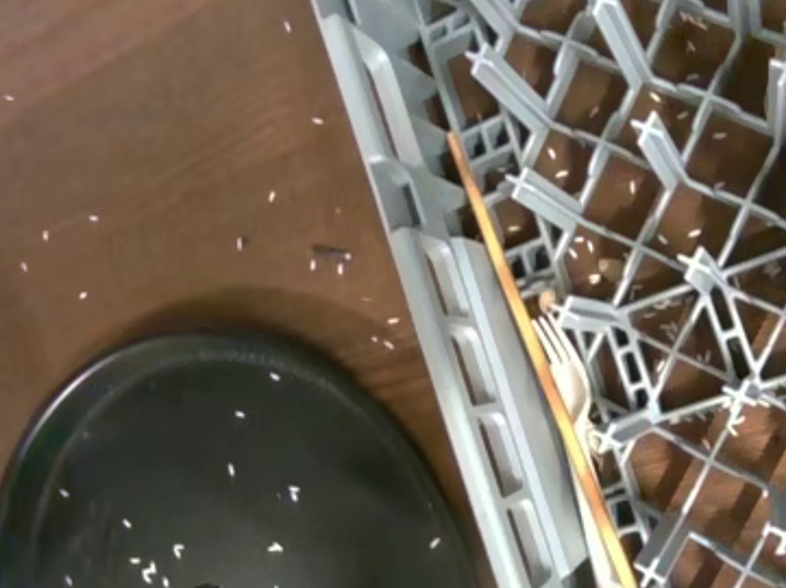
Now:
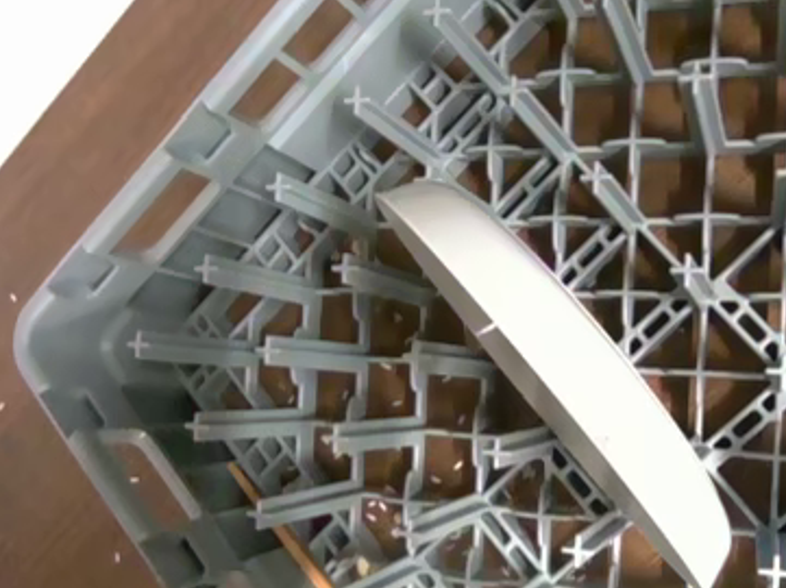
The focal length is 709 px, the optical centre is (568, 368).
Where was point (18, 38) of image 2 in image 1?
out of view
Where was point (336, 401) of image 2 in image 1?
[584, 114]
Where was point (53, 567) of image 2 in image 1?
[198, 182]
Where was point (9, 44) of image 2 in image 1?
out of view
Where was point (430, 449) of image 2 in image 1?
[674, 203]
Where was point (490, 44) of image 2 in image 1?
out of view
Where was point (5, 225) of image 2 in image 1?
out of view
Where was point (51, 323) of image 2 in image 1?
out of view
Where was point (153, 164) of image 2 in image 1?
out of view
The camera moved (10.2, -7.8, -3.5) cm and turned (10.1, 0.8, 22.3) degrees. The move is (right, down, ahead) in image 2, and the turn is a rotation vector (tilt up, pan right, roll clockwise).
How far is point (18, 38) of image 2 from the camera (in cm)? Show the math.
In image 1: out of view, so can't triangulate
Depth by eye ≈ 44.9 cm
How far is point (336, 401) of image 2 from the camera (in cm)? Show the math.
In image 1: (584, 114)
Lens distortion: small
With the camera's turn undone = (584, 114) rotated by (-10.1, -0.8, -22.3) degrees = (504, 259)
Parallax in x = 504 − 336 = 168 px
Pixels from centre = 504 − 568 = -64 px
Depth = (focal length × move right − pixels from centre × move ahead) ÷ parallax = (709 × 10.2 − (-64) × (-3.5)) ÷ 168 = (7231.8 − 224) ÷ 168 = 7007.8 ÷ 168 = 41.7 cm
